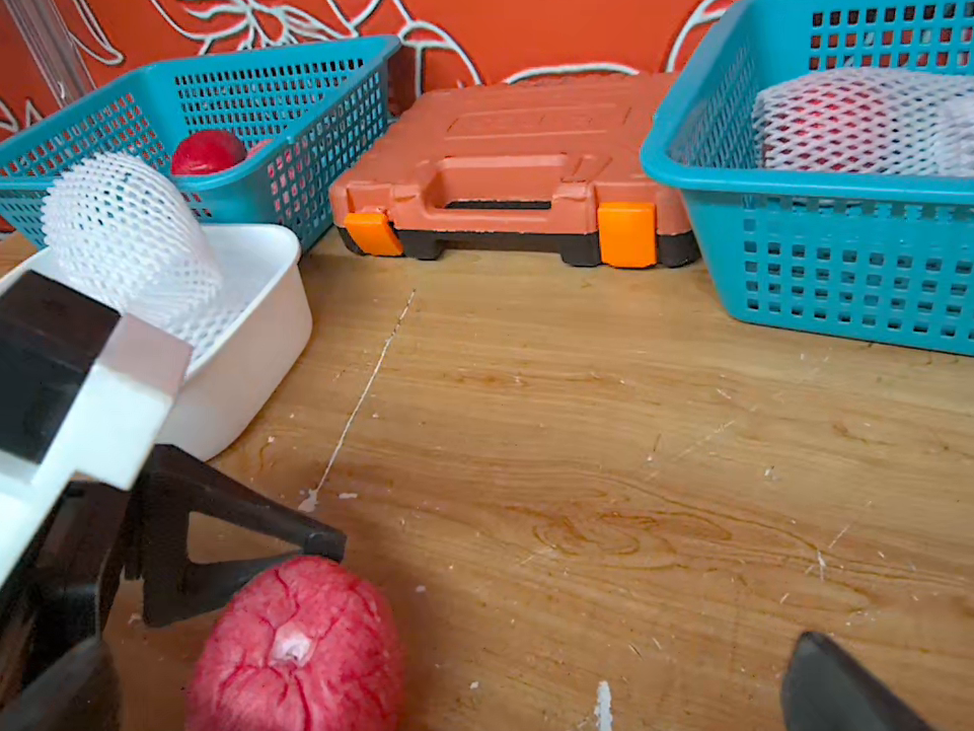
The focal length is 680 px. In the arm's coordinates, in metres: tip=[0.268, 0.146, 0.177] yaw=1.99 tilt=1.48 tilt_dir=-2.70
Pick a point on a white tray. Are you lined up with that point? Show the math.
White tray: pixel (249, 335)
Where the gripper would land, going straight down: below the image
Offset right in the image ≈ -0.146 m
Offset up in the image ≈ 0.264 m
Image right, in the arm's axes = (cos(yaw), sin(yaw)) = (cos(1.99), sin(1.99)) = (-0.407, 0.913)
Image up, in the arm's axes = (-sin(yaw), cos(yaw)) = (-0.913, -0.407)
Move = offset right × image right + offset up × image up = -0.146 × (-0.407, 0.913) + 0.264 × (-0.913, -0.407) = (-0.182, -0.241) m
Goal = tip + move = (0.268, 0.146) + (-0.182, -0.241) = (0.086, -0.095) m
Length of the move = √((-0.182)² + (-0.241)²) = 0.302 m
Lined up (within 0.02 m)? 0.302 ≥ 0.02, so no
